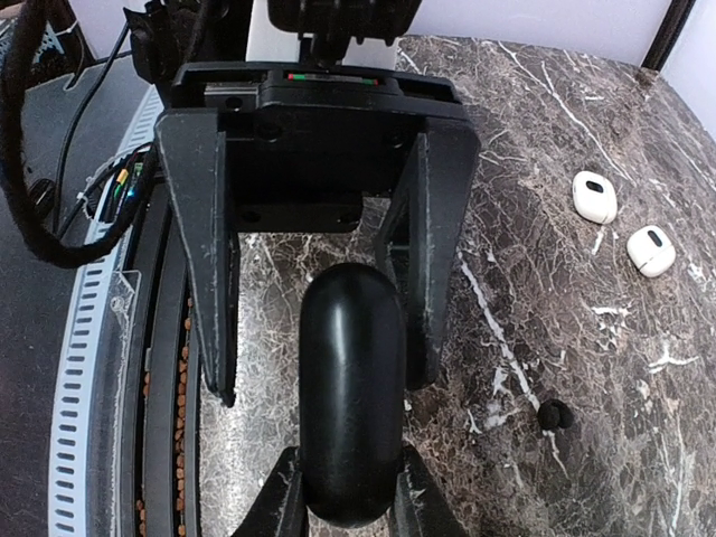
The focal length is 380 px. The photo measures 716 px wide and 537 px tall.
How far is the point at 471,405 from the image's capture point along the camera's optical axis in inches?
9.13

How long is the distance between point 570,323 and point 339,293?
0.818 feet

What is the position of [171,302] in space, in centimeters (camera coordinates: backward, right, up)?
(-26.9, -13.3, -2.5)

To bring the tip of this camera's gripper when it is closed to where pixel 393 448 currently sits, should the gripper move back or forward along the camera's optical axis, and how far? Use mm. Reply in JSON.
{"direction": "back", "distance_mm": 18}

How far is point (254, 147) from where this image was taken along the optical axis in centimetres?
12.0

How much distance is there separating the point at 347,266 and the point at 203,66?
3.46 inches

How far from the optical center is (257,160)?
128 millimetres

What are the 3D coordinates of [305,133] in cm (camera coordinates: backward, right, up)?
(-11.6, -1.3, 4.3)

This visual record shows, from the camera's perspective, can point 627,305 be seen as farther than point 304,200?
Yes

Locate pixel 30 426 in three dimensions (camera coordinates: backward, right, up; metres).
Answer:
(-0.212, -0.248, -0.123)

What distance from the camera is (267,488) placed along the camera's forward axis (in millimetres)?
70

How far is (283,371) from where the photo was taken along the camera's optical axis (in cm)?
24.5

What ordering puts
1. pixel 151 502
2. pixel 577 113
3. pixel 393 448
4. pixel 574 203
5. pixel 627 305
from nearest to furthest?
pixel 393 448 → pixel 151 502 → pixel 627 305 → pixel 574 203 → pixel 577 113

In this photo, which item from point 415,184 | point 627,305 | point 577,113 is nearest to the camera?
point 415,184

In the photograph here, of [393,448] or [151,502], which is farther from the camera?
[151,502]

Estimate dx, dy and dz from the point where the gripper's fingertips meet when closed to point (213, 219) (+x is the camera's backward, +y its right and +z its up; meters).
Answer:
(0.000, -0.035, 0.065)

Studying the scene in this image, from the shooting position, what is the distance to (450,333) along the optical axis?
0.842 feet

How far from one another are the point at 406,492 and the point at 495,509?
0.604ft

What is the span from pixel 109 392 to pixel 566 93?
581mm

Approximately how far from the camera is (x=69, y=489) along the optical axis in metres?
0.193

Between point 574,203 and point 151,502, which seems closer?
point 151,502

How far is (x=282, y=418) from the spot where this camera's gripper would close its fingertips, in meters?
0.149

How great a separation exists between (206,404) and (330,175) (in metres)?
0.178

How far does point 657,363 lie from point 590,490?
0.122 m

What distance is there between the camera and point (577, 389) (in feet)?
0.764

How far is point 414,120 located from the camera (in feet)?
0.373

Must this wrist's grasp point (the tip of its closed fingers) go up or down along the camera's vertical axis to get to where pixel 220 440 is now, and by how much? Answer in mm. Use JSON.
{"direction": "down", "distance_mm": 58}
